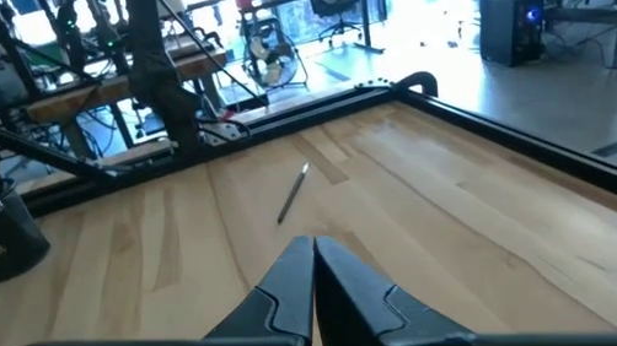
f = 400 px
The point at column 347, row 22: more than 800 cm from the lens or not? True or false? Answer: False
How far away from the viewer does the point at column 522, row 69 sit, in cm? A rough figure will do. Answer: 313 cm
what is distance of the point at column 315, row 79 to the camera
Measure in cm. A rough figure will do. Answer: 382 cm
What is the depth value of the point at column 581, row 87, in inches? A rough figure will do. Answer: 104 in
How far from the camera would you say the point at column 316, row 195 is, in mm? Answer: 493 mm
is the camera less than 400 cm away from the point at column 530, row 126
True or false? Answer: True
